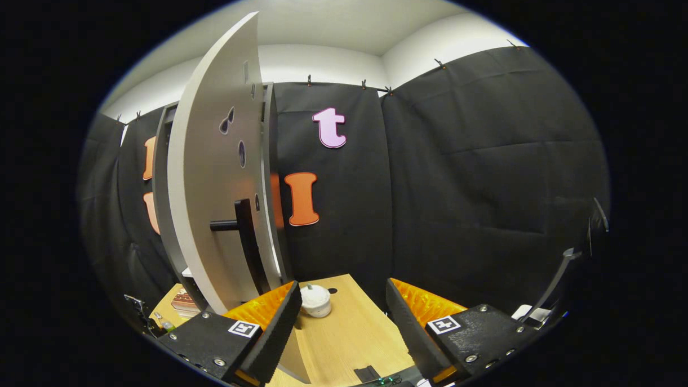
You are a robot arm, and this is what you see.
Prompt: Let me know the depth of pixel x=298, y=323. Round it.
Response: roughly 54 cm

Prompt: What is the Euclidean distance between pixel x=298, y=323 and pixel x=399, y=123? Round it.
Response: roughly 138 cm

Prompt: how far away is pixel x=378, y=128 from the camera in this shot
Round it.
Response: roughly 119 cm

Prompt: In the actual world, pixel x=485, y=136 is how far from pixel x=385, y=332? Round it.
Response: roughly 96 cm

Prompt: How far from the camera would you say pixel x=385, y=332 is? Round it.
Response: roughly 45 cm

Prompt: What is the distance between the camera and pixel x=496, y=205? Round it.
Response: roughly 55 cm

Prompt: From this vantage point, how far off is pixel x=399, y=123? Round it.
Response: roughly 110 cm

